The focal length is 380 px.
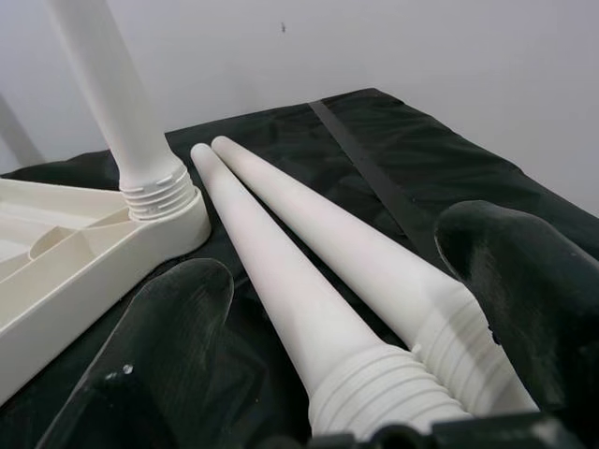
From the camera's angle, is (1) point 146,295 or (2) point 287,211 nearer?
(1) point 146,295

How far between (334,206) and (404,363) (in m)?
0.116

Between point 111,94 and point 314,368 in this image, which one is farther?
point 111,94

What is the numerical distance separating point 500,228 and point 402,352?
0.053 meters

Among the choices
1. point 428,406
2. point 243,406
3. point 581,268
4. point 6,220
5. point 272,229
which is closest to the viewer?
point 581,268

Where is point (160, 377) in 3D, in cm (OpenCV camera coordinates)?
(-2.3, 2.6, 6.3)

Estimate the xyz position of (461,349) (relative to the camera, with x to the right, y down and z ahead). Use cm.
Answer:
(4.5, 3.6, 10.5)

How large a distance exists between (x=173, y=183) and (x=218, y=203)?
0.035 m

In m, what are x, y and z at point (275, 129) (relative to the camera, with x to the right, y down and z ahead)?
(-0.031, -0.114, 0.474)

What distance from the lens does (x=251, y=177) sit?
0.286 metres

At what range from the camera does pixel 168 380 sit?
64 mm

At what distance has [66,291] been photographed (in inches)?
7.32

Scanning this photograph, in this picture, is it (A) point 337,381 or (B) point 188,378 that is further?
(A) point 337,381

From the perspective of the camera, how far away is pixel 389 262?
152 mm

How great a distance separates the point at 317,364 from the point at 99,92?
0.190 m

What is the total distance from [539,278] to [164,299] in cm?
6.8

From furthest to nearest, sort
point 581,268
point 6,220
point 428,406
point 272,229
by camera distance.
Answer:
point 6,220
point 272,229
point 428,406
point 581,268

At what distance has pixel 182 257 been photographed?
0.843 ft

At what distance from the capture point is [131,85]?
0.220m

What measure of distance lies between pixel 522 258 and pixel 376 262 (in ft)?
0.288

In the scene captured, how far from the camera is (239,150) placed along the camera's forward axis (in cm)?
33.9

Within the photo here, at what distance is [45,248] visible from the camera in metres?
0.262

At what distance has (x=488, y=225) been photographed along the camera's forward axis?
82mm
